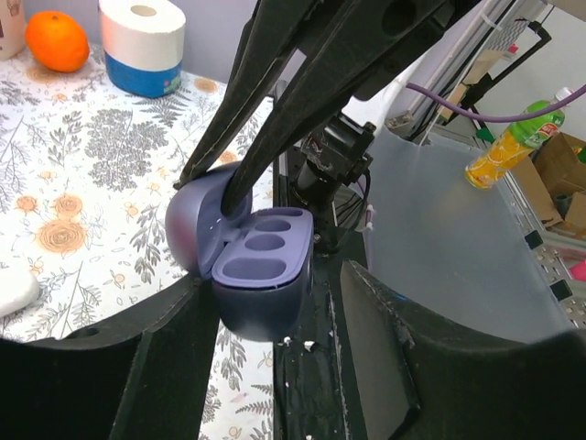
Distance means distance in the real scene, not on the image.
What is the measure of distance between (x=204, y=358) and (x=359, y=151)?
35.1cm

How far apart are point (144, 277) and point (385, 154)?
0.502 metres

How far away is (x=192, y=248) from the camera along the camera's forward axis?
9.9 cm

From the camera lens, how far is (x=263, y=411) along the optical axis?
0.342 metres

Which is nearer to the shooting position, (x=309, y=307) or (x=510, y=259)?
(x=309, y=307)

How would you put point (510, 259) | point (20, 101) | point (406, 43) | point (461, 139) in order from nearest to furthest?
point (406, 43)
point (20, 101)
point (510, 259)
point (461, 139)

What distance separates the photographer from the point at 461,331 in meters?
0.076

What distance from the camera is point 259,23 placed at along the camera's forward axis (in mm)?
100

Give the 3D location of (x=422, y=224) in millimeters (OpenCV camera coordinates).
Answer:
(232, 1, 607)

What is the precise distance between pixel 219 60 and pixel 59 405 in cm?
69.0

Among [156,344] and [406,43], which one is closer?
[156,344]

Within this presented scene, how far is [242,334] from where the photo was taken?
10.7cm

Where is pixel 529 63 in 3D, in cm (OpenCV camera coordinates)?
(145.1, -94.8, 211.0)

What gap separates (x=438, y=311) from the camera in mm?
501

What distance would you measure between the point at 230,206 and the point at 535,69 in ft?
8.672

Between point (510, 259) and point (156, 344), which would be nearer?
point (156, 344)

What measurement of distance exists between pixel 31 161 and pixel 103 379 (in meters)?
0.459

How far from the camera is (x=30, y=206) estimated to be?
0.384 m

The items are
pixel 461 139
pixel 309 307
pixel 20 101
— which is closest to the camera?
pixel 309 307

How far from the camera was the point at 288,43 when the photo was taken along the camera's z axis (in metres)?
0.104

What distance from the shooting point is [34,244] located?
1.187 feet

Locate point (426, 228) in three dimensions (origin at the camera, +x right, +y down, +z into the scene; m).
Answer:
(0.236, 0.009, 0.601)

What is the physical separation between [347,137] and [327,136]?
0.93 inches
